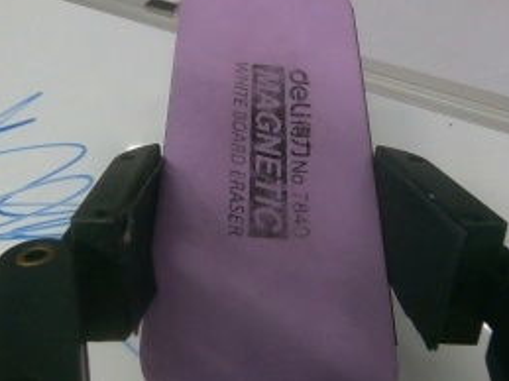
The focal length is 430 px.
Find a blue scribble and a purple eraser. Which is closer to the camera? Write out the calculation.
Blue scribble: pixel (10, 211), depth ~ 17.8 cm
Purple eraser: pixel (268, 319), depth ~ 7.6 cm
Depths: 7.6 < 17.8
Closer to the camera: purple eraser
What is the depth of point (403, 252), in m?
0.079
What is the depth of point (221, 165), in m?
0.086
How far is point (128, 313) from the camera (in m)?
0.072
